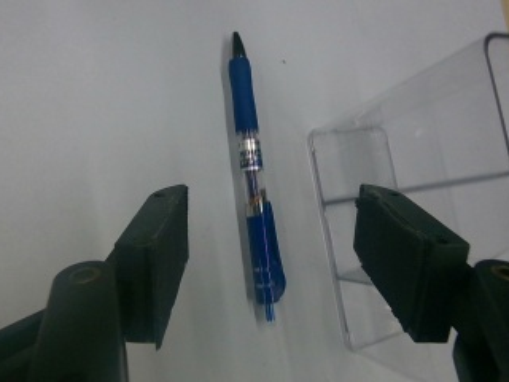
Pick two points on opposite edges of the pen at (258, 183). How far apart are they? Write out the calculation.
True span ≈ 14.3 cm
Opposite edges: (241, 38), (274, 319)
Apparent span = √((274 - 241)² + (319 - 38)²) = 283 px
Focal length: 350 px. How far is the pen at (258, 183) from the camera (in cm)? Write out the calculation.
Distance from the camera = focal length · true span / apparent span = 350 · 14.3 / 283 = 17.7 cm
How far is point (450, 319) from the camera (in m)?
0.074
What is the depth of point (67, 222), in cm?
14.4
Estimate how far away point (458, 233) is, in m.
0.225
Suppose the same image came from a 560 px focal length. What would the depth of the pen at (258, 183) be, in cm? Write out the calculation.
Distance from the camera = focal length · true span / apparent span = 560 · 14.3 / 283 = 28.3 cm
